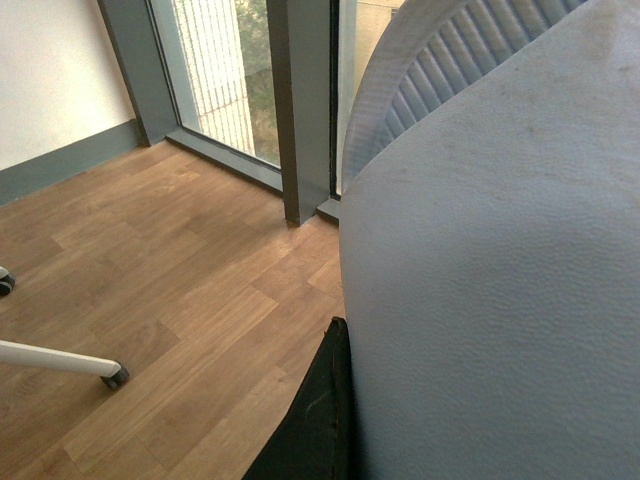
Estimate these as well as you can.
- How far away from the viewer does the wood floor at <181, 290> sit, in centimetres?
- approx. 100.8 cm
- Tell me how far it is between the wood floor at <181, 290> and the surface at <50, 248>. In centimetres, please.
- approx. 45.2 cm
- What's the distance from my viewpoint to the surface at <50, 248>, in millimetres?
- approx. 1133 mm
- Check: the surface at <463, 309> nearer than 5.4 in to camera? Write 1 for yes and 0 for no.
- 1
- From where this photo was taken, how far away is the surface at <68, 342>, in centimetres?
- approx. 89.3 cm
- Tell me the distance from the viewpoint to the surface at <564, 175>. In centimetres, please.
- approx. 6.6 cm
